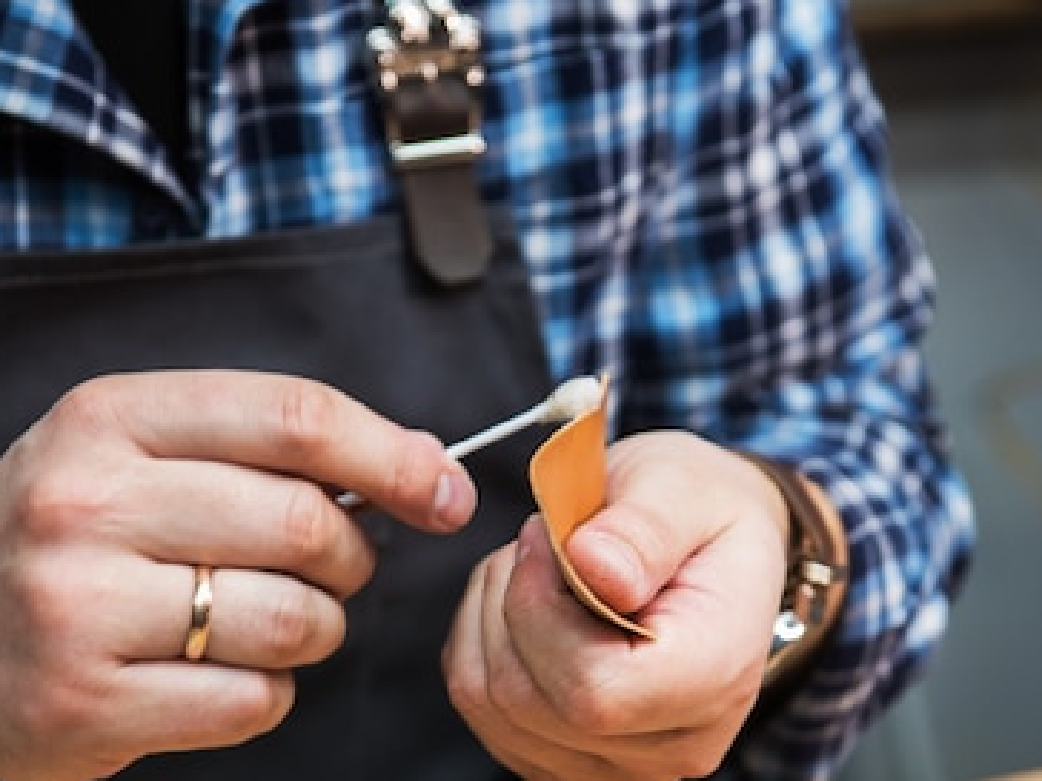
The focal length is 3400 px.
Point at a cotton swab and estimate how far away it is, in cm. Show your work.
Position in the image: (536, 416)
Opposite edges: (339, 504), (605, 384)
Apparent span = √((605 - 339)² + (504 - 384)²) = 292 px
Real span ≈ 6.9 cm
Distance from the camera = focal length × real span / apparent span = 3400 × 6.9 / 292 = 80.3 cm
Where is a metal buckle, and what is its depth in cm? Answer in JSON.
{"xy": [427, 78], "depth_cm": 95.0}
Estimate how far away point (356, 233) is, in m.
0.95
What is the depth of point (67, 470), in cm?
78.0
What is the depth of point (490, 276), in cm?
97.2
